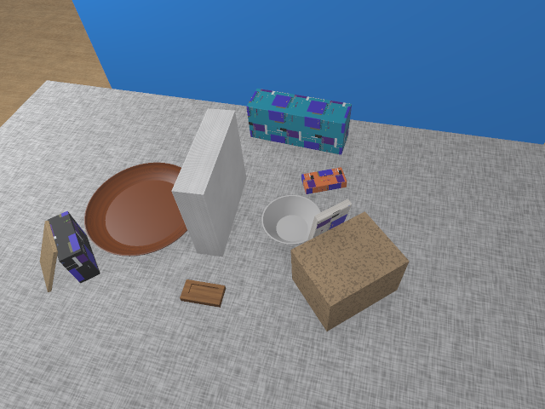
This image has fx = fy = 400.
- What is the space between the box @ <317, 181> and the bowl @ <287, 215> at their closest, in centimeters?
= 3.2
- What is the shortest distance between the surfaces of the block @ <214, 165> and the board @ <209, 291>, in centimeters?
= 5.3
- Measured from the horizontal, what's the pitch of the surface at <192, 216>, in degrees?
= 90
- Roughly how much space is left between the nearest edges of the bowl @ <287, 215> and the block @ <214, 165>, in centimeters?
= 5.4
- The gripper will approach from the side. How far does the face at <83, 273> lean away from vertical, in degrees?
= 0
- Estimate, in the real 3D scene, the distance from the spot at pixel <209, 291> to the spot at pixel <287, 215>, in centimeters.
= 19.1
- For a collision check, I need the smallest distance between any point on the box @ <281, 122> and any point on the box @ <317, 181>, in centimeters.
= 4.7
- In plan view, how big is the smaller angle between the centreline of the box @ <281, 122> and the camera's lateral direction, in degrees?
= 19
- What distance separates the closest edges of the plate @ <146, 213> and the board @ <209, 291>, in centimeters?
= 6.8
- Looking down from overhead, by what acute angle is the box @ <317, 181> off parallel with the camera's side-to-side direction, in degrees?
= 10
